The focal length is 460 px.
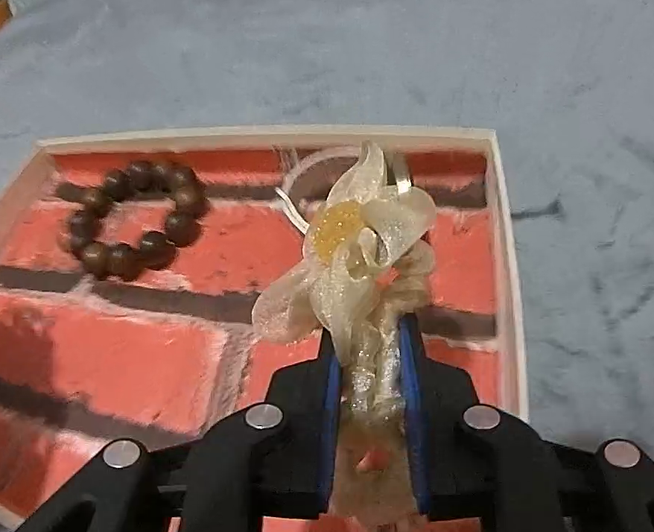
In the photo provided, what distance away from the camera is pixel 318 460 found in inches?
2.90

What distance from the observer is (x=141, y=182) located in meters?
0.28

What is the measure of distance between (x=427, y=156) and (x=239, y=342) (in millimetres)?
142

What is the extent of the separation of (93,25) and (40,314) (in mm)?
503

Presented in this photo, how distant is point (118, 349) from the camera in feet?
0.72

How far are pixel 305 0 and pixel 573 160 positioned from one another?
0.36m

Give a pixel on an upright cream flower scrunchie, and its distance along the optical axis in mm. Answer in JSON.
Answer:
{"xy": [357, 264], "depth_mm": 110}

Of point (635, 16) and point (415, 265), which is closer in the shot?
point (415, 265)

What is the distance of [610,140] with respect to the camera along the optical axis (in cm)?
26.4

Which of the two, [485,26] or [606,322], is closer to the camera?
[606,322]

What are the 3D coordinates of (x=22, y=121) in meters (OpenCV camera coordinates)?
(-0.327, -0.141, 0.394)

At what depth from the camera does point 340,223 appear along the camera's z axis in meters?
0.12

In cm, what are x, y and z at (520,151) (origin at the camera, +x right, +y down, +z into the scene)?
(12.3, -7.1, 26.9)

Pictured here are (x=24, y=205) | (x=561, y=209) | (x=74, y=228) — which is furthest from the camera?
(x=24, y=205)

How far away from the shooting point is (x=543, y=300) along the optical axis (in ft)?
0.68

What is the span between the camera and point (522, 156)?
0.27m

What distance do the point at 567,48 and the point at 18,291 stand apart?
47.9 cm

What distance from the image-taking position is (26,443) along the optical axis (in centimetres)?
19.0
